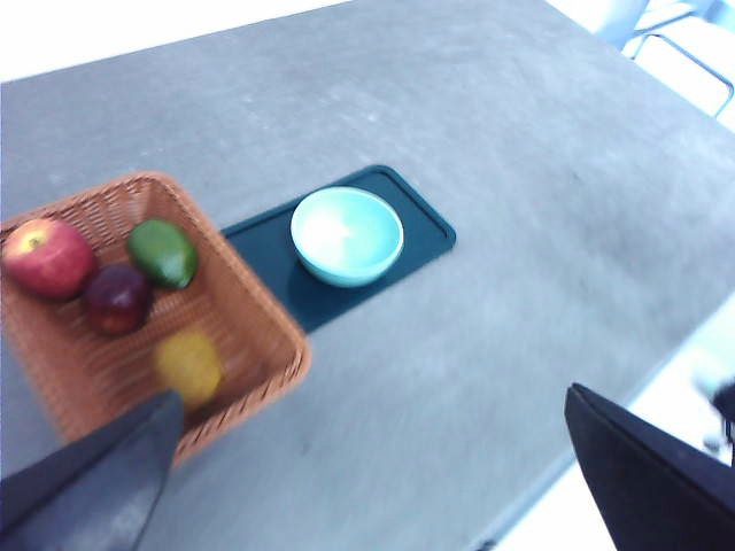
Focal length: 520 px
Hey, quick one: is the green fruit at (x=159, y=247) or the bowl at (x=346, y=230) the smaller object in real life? The green fruit
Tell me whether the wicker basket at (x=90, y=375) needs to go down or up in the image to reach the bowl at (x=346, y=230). Up
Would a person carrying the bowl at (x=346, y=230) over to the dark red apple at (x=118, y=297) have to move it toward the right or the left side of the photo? Left
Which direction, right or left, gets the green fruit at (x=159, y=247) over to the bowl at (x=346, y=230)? Right
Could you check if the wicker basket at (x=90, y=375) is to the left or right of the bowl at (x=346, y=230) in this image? Left
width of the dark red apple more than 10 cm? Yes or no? No
